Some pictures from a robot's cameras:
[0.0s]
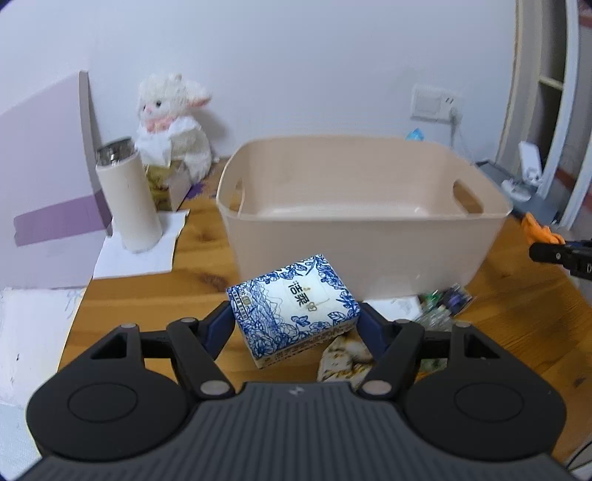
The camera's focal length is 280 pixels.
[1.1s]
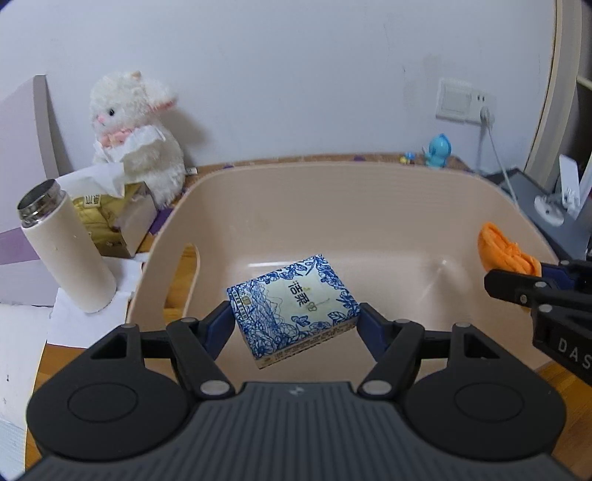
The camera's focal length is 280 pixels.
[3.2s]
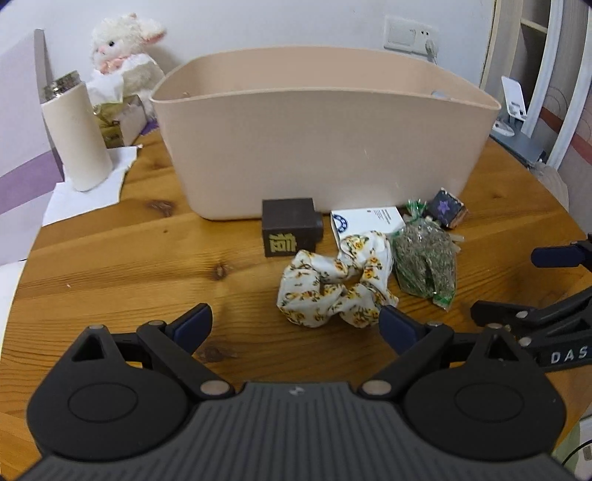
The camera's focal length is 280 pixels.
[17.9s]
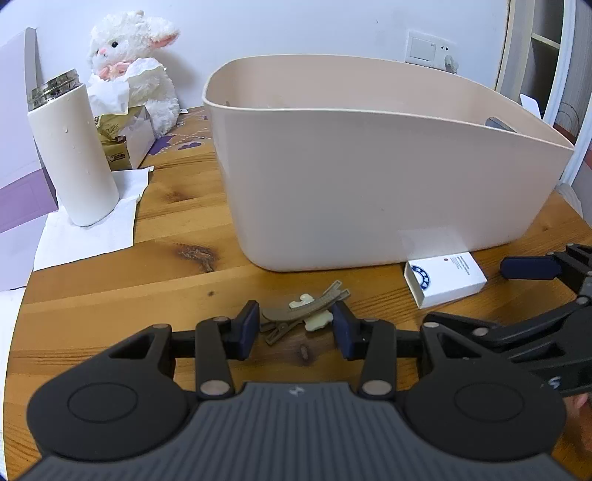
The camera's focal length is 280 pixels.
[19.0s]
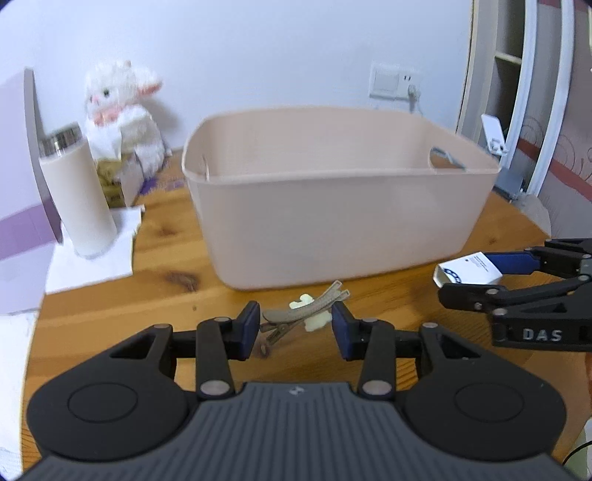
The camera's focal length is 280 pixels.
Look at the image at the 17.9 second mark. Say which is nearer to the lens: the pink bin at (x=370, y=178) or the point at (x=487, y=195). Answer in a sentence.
It's the pink bin at (x=370, y=178).

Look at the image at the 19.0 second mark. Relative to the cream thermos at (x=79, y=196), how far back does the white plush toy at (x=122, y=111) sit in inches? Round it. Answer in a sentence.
The white plush toy at (x=122, y=111) is 5 inches farther back.

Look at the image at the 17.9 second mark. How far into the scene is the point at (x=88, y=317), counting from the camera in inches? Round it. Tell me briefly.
Depth: 6 inches.

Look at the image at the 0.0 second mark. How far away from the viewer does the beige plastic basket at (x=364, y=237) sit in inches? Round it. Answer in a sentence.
The depth is 9 inches.

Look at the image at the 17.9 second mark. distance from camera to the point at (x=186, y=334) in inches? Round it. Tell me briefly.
Depth: 4 inches.

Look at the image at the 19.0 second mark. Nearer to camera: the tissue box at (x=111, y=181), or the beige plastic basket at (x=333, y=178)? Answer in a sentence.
The beige plastic basket sits closer.

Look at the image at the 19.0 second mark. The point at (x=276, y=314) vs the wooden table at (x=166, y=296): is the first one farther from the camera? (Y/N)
N

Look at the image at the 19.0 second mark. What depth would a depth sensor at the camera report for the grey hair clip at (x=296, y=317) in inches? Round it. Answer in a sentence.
The depth is 6 inches.

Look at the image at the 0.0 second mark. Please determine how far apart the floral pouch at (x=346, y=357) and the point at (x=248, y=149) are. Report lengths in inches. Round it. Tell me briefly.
roughly 11 inches

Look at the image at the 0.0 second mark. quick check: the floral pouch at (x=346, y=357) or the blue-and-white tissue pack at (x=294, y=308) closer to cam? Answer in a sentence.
I'd say the blue-and-white tissue pack.

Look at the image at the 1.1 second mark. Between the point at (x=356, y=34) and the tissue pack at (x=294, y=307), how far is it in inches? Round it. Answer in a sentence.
They're about 18 inches apart.

